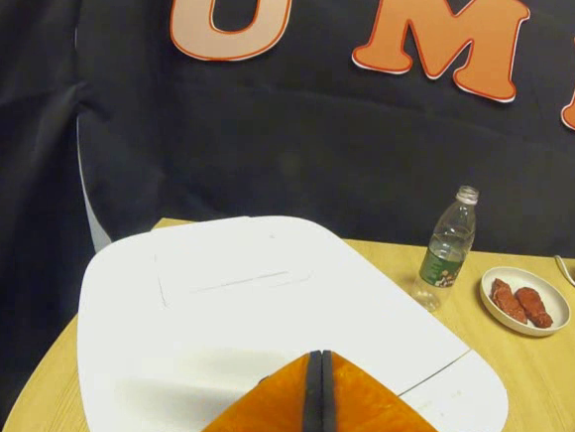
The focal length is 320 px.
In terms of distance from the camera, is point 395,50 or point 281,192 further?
point 281,192

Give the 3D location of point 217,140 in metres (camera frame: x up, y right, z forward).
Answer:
(0.171, -0.142, 0.611)

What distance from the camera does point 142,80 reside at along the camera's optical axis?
611 millimetres

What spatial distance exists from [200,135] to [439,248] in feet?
1.660

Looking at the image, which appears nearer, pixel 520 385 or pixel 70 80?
pixel 520 385

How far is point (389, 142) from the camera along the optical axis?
55.0 cm

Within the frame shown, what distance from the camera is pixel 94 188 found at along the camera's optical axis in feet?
2.504

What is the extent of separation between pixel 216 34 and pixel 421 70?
0.384m

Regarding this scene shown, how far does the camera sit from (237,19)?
47.9 cm

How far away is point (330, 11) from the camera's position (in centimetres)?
44.2

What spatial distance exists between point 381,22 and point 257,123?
31.2cm

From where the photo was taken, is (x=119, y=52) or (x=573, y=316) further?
(x=119, y=52)

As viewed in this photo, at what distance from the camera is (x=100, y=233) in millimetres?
849

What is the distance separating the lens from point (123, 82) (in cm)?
61.1

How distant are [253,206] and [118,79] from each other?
477 millimetres

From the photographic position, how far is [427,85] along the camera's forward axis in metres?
0.483

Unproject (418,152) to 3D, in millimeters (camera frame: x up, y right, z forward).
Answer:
(138, 244, 549)
